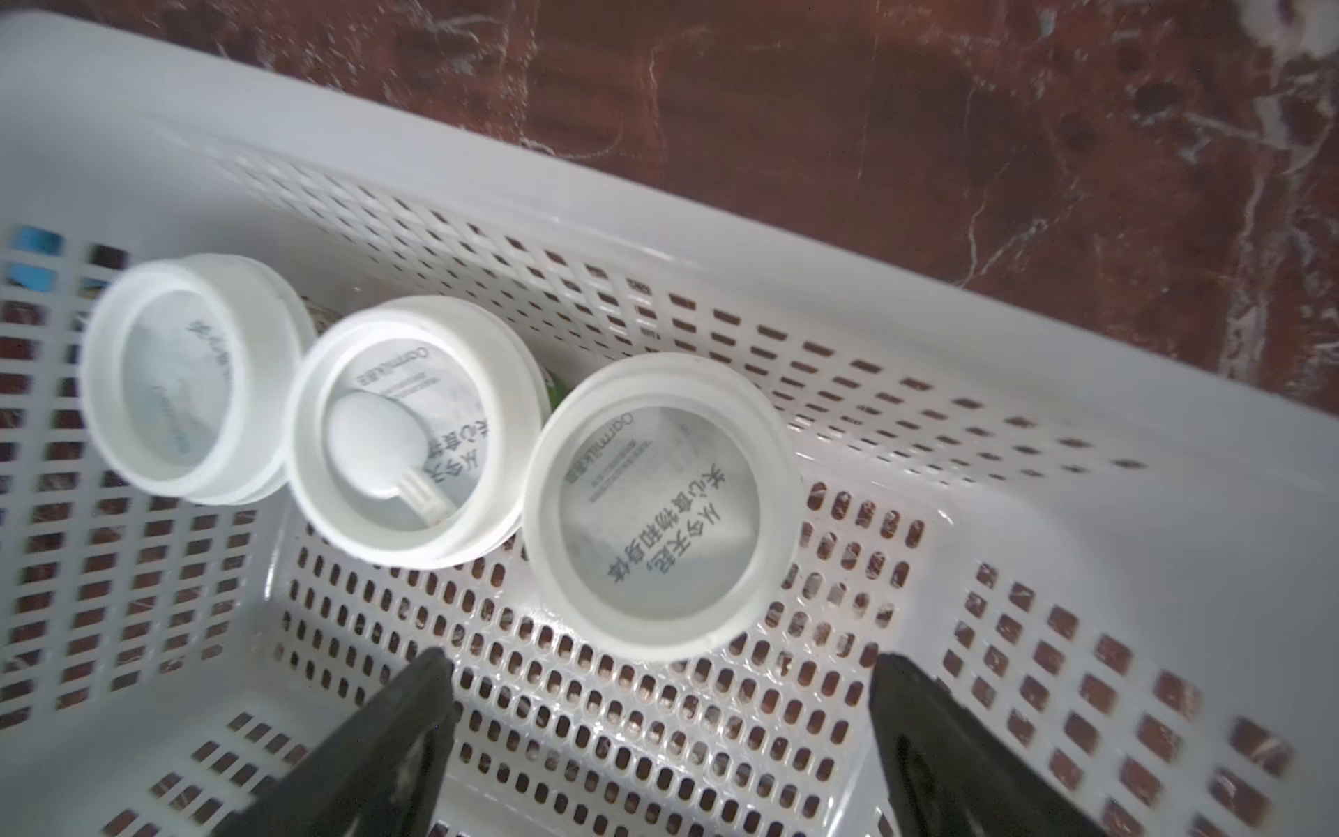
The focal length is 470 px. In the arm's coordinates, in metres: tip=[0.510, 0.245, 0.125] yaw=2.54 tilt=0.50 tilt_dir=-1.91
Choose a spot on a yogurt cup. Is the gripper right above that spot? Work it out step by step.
Yogurt cup: at (651, 508)
Spot straight below the gripper: (671, 636)
Offset right in the picture ≈ -0.006 m
Offset up in the picture ≈ 0.027 m
Picture right, in the arm's axes = (cos(yaw), sin(yaw)) = (cos(2.54), sin(2.54)) = (-0.824, 0.566)
Picture up, in the arm's axes = (-sin(yaw), cos(yaw)) = (-0.566, -0.824)
Move = offset right · picture right + offset up · picture up = -0.006 · (-0.824, 0.566) + 0.027 · (-0.566, -0.824) = (-0.010, -0.026) m
Target = tip + move = (0.510, 0.245) + (-0.010, -0.026) = (0.500, 0.219) m
Distance to move = √((-0.010)² + (-0.026)²) = 0.028 m
Lined up (within 0.02 m)? 0.028 ≥ 0.02, so no
